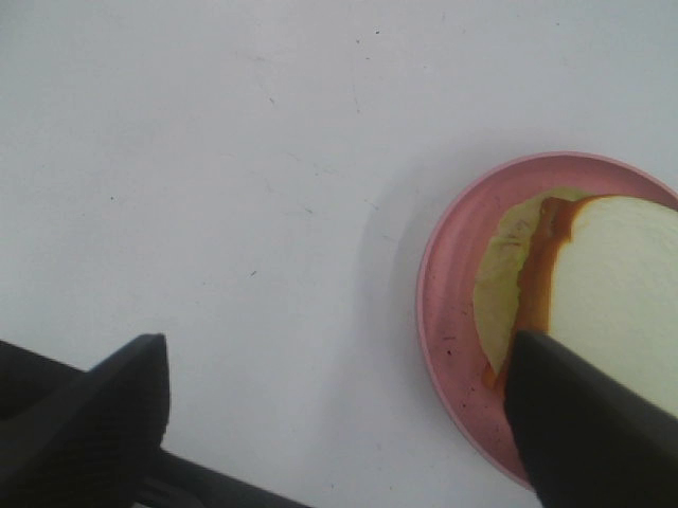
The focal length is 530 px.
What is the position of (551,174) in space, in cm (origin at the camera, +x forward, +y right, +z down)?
(34.8, 13.9, -3.8)

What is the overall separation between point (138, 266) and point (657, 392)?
0.304 metres

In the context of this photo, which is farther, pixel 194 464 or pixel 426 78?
pixel 426 78

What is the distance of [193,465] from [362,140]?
0.742ft

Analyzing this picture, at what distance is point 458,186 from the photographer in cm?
36.1

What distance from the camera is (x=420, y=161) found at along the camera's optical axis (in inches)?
14.24

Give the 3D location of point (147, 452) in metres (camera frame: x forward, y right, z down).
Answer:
(0.106, -0.038, 0.044)

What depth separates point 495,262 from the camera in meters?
0.330

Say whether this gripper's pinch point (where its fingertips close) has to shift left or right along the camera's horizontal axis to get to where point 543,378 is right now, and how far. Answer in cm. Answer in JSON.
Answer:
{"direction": "right", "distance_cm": 4.0}

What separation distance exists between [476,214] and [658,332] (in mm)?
121

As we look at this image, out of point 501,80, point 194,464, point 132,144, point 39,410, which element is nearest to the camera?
point 39,410

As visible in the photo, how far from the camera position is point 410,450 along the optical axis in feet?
1.036

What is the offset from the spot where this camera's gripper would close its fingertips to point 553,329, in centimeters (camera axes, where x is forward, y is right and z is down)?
(17.0, 11.7, 2.2)

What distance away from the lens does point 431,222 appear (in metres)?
0.352

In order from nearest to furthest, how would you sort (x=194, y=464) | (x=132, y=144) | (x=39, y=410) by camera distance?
(x=39, y=410)
(x=194, y=464)
(x=132, y=144)

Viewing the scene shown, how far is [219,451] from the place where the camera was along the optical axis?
304 millimetres

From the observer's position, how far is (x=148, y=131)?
34.4cm

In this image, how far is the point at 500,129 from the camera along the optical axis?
1.231 feet

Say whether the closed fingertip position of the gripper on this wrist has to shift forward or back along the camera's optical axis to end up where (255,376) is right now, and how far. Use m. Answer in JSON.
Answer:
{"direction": "forward", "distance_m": 0.196}

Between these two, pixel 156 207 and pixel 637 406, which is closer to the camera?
pixel 637 406

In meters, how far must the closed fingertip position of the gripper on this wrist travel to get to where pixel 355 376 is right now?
0.210

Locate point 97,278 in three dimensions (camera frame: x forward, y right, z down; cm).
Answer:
(32.0, -14.5, 2.8)

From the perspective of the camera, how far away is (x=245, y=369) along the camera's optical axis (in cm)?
31.6

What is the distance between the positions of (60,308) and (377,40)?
0.894 ft

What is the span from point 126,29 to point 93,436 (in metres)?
0.340

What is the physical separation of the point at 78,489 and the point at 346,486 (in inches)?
10.05

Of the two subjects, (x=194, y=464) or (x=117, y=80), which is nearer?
(x=194, y=464)
